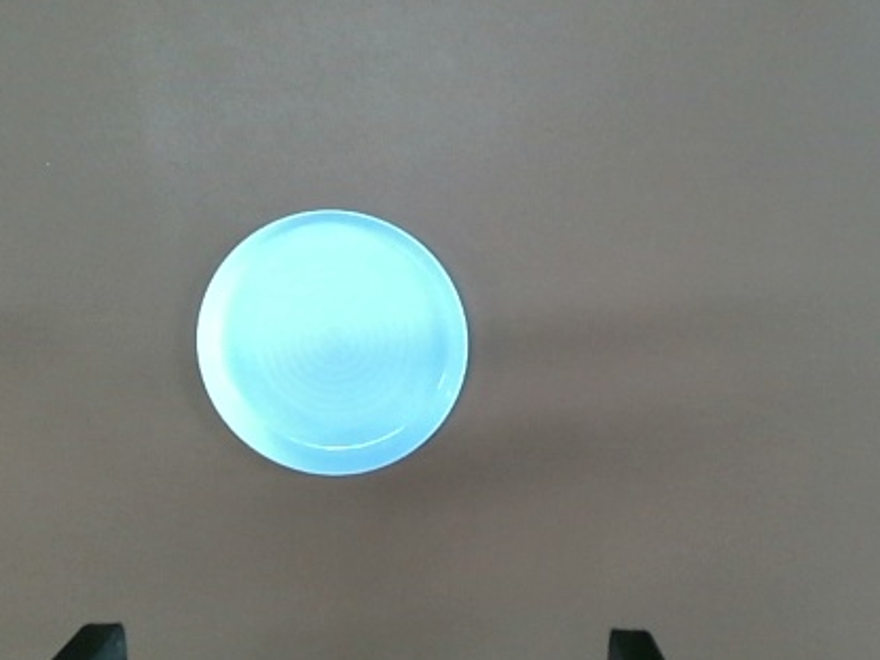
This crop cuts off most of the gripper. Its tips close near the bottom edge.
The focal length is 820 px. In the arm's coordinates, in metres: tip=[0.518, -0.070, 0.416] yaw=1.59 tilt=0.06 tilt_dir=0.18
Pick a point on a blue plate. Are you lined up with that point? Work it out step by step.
Blue plate: at (331, 341)
Going straight down, the gripper lands at: (403, 334)
Gap right in the image ≈ -0.051 m
Gap up in the image ≈ -0.005 m
Image right, in the arm's axes = (cos(yaw), sin(yaw)) = (cos(1.59), sin(1.59)) = (-0.019, 1.000)
Image up, in the arm's axes = (-sin(yaw), cos(yaw)) = (-1.000, -0.019)
Move = gap right * image right + gap up * image up = -0.051 * (-0.019, 1.000) + (-0.005) * (-1.000, -0.019) = (0.006, -0.051) m
Goal = tip + move = (0.518, -0.070) + (0.006, -0.051) = (0.524, -0.121) m
Distance to move = sqrt(0.006^2 + (-0.051)^2) = 0.051 m
Lined up (within 0.02 m)? 0.051 >= 0.02, so no
